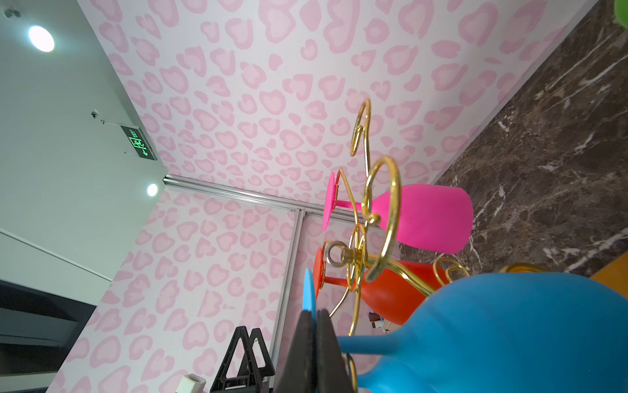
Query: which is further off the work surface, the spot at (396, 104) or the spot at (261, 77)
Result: the spot at (261, 77)
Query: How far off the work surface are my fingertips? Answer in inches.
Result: approximately 14.2 in
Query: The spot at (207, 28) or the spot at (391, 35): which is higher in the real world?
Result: the spot at (207, 28)
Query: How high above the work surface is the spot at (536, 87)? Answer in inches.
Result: approximately 0.0 in
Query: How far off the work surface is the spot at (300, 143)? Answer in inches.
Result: approximately 16.4 in
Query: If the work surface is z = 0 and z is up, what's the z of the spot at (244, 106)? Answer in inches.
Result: approximately 23.1 in
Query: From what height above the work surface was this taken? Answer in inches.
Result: approximately 14.6 in
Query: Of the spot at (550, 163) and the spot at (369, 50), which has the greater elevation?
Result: the spot at (369, 50)
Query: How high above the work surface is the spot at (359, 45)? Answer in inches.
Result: approximately 12.5 in
